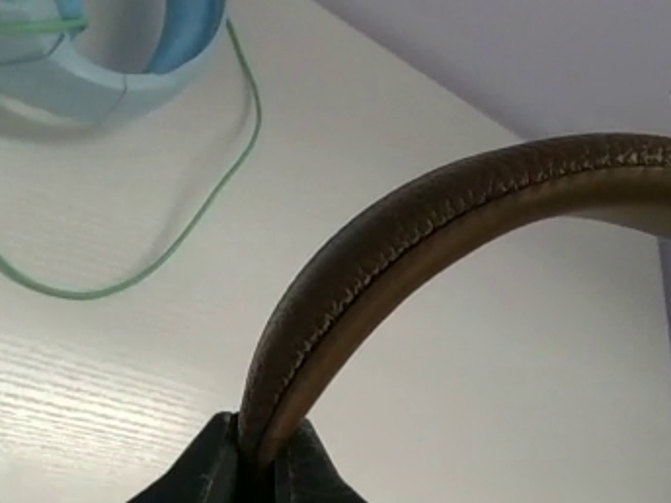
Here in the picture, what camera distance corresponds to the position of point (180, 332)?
0.43m

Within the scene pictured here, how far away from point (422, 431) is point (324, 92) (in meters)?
0.26

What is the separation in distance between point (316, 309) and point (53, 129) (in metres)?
0.34

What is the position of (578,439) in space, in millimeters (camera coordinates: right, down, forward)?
(220, 171, 690)

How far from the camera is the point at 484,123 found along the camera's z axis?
0.73m

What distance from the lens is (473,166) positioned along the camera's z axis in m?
0.13

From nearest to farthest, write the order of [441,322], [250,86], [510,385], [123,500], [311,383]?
1. [311,383]
2. [123,500]
3. [250,86]
4. [441,322]
5. [510,385]

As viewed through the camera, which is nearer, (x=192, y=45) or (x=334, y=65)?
(x=192, y=45)

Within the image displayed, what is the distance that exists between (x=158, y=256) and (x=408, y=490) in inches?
9.38

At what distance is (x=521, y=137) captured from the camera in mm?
773

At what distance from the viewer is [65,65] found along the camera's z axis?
358mm

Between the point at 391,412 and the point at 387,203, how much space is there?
0.42 metres

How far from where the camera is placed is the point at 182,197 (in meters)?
0.46

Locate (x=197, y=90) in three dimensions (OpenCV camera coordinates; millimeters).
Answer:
(-88, -101, 496)

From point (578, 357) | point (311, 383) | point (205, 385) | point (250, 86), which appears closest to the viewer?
point (311, 383)

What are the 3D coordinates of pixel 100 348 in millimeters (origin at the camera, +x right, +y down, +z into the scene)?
(-124, 51, 393)

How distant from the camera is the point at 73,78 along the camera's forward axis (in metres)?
0.36

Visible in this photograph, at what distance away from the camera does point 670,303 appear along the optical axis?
35.85 inches

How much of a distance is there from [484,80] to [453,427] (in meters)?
0.31

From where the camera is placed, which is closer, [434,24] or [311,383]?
[311,383]

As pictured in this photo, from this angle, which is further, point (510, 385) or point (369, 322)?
point (510, 385)

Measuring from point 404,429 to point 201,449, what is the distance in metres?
0.43

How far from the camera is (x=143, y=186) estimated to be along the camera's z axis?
17.50 inches
